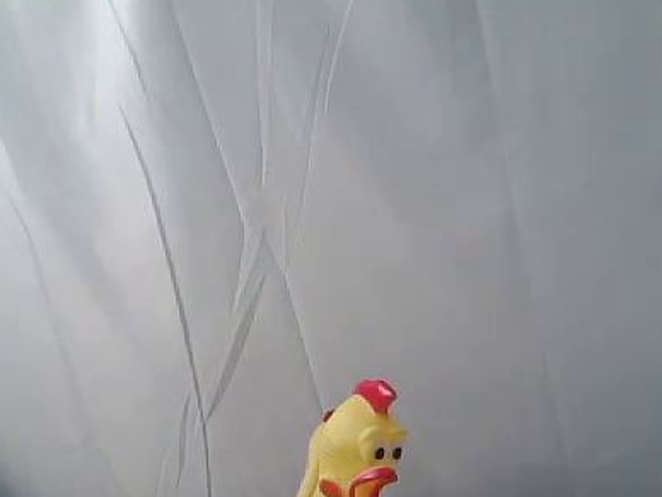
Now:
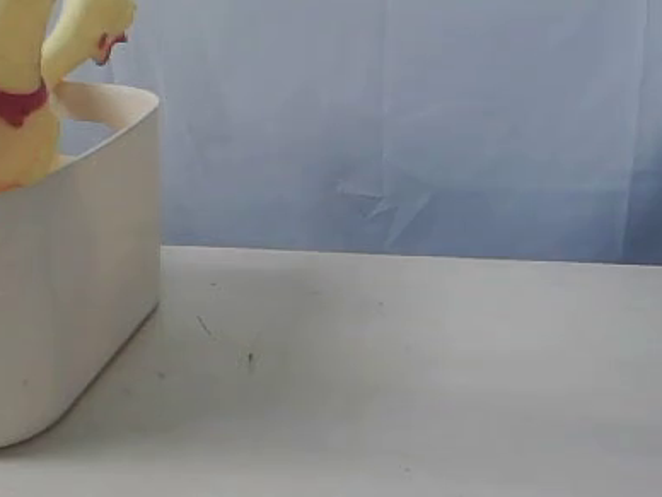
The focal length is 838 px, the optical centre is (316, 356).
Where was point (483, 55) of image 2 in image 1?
[644, 408]
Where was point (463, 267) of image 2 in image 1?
out of view
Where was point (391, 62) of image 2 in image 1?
[565, 426]
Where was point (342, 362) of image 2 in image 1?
out of view
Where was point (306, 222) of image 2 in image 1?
out of view
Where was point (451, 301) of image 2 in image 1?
out of view
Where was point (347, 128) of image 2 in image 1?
[538, 481]
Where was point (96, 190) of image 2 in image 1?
out of view
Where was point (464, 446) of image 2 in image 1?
out of view
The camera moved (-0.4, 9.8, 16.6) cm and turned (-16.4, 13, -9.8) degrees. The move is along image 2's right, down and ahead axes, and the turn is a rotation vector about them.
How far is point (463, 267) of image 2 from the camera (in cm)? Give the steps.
Match in image 1: out of view, so can't triangulate
Depth by eye ≈ 68.1 cm
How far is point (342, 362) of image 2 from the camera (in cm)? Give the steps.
Match in image 1: out of view, so can't triangulate
Depth by eye ≈ 54.4 cm
